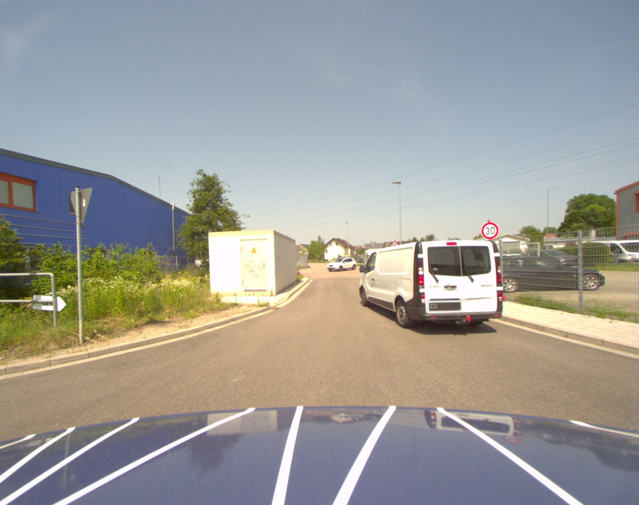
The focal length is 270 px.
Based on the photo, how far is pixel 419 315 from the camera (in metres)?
5.52

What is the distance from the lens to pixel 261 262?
11.8 m

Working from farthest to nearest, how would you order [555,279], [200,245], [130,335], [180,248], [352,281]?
[180,248], [200,245], [352,281], [555,279], [130,335]

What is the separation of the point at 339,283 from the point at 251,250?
28.3 ft

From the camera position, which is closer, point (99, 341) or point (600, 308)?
point (99, 341)

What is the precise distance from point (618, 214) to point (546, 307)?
26836 mm

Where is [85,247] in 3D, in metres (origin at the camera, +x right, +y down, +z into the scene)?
(-14.62, -0.31, 16.06)

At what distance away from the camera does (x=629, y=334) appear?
19.1 feet

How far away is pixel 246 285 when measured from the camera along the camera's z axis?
11834mm

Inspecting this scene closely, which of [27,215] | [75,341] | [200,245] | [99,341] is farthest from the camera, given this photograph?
[200,245]

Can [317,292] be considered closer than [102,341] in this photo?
No

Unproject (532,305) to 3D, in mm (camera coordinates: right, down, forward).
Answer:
(6243, 1603, 8492)

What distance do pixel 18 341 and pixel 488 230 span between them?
1255 centimetres

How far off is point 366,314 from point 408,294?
9.58 feet

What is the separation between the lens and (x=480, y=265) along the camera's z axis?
21.2 ft

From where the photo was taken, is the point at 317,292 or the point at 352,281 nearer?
the point at 317,292

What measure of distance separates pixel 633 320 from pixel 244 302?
36.5 ft

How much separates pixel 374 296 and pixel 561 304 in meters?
5.86

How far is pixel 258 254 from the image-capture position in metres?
11.8

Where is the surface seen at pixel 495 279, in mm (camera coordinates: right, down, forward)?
(3677, 578, 6037)

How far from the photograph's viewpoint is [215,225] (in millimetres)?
23342

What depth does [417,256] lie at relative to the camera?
228 inches

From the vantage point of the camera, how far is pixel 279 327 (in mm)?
7201
